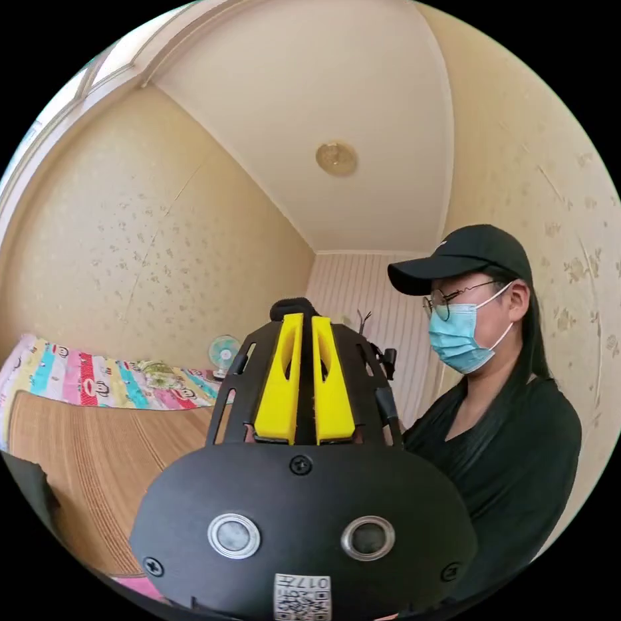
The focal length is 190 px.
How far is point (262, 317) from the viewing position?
2610 mm

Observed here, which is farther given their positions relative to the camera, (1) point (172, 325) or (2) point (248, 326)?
(2) point (248, 326)

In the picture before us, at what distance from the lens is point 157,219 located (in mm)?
1210

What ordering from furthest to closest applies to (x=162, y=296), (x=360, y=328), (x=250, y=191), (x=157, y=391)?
(x=360, y=328)
(x=250, y=191)
(x=162, y=296)
(x=157, y=391)

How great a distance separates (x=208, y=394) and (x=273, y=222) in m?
2.259

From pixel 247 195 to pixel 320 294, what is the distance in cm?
200.3

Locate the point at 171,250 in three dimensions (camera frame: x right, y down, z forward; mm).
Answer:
(-1286, -563, 1413)

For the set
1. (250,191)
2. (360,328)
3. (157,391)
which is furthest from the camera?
(360,328)

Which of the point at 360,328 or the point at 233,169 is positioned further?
the point at 360,328

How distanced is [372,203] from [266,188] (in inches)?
53.60

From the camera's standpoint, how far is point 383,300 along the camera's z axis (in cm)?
285.3

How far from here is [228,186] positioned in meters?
1.740

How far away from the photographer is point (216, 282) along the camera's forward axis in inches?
74.71

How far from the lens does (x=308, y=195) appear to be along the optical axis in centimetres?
212.7

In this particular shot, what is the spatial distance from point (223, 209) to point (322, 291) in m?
2.101

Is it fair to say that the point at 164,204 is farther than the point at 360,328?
No

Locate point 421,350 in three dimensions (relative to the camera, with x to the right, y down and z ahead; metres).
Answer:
(1.634, 0.568, 2.426)

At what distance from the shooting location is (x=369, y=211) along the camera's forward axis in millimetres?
2168

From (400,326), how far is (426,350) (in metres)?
0.534

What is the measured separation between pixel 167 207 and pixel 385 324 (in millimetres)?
3091

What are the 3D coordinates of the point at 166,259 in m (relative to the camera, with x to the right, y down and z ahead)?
(-1.317, -0.477, 1.385)

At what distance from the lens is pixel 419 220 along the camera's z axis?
6.712 feet

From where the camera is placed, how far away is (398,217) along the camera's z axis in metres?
2.136
